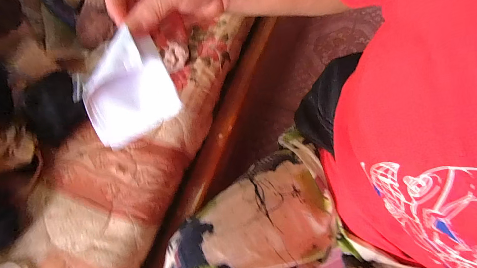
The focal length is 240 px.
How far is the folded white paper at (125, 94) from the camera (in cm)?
21.4
